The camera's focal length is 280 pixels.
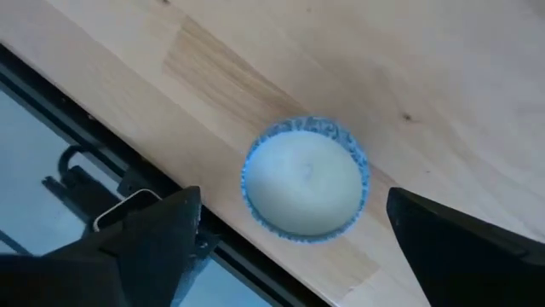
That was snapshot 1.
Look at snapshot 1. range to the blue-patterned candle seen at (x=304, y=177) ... 5.2 in
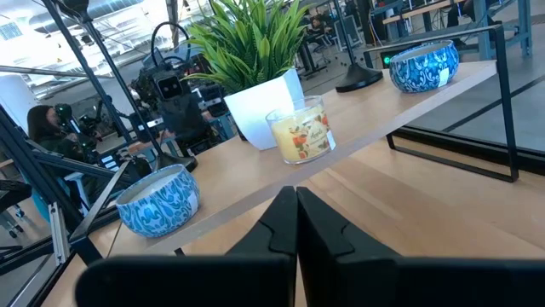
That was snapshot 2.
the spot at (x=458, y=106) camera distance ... 97.5 in
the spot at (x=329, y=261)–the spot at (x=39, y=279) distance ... 27.3 in
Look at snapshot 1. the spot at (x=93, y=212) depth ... 6.2 in
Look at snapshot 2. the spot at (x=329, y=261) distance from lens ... 2.5 in
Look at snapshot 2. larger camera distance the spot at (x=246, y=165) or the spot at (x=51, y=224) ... the spot at (x=51, y=224)
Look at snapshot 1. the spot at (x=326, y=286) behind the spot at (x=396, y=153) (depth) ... 1.4 in
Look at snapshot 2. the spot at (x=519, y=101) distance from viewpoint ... 85.2 in
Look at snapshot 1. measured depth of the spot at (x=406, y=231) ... 3.7 in
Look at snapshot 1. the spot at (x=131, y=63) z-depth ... 6.6 in
